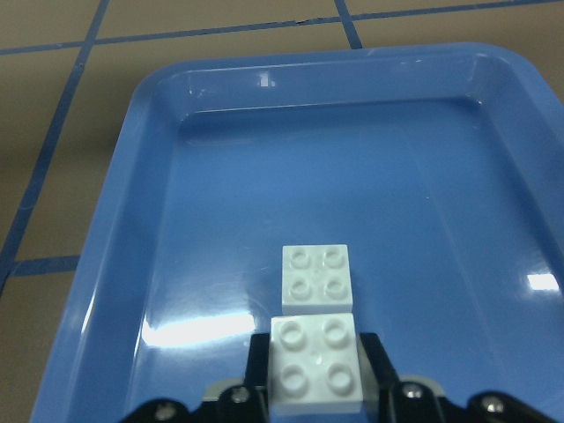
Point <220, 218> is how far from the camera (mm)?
241 millimetres from the camera.

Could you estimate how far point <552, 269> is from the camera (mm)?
210 millimetres, roughly.

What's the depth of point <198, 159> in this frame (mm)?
Roughly 272 millimetres from the viewpoint.

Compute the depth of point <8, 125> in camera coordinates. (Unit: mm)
Estimated at 307 millimetres.

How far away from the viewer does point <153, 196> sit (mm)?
Its depth is about 242 millimetres.

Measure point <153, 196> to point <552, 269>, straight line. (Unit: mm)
My estimate is 221 millimetres.

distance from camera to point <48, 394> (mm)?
Its depth is about 154 millimetres.

